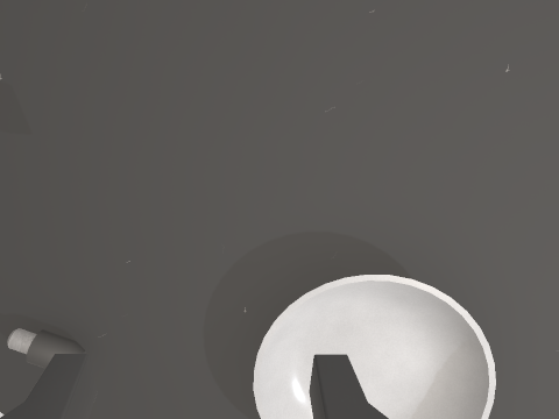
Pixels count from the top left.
By my estimate, the bowl near (386, 348) is 22.9 centimeters from the camera.
By my estimate, the spot at pixel (295, 75) is 20.5 centimeters from the camera.
By my estimate, the plug near (42, 346) is 21.7 centimeters from the camera.
